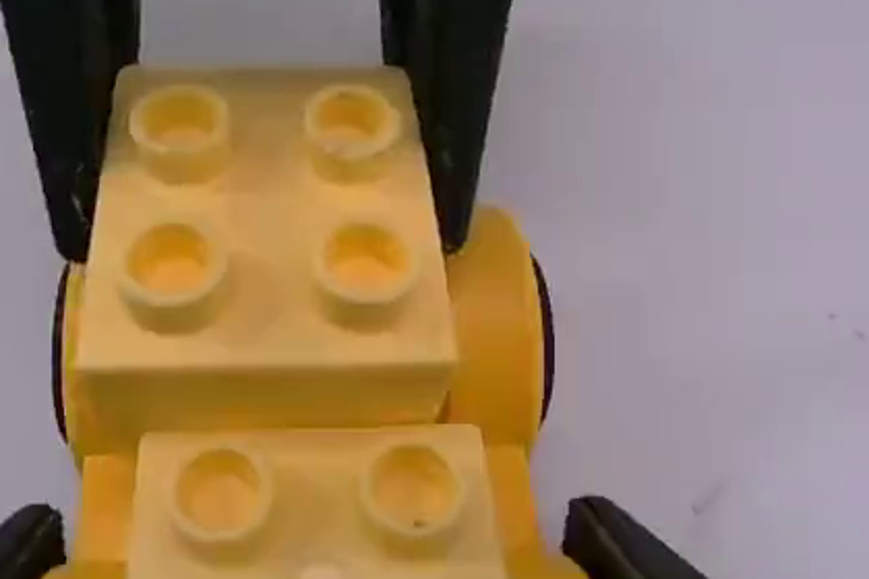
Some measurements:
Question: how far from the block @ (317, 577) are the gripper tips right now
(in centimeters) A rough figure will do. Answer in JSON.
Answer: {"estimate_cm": 3}

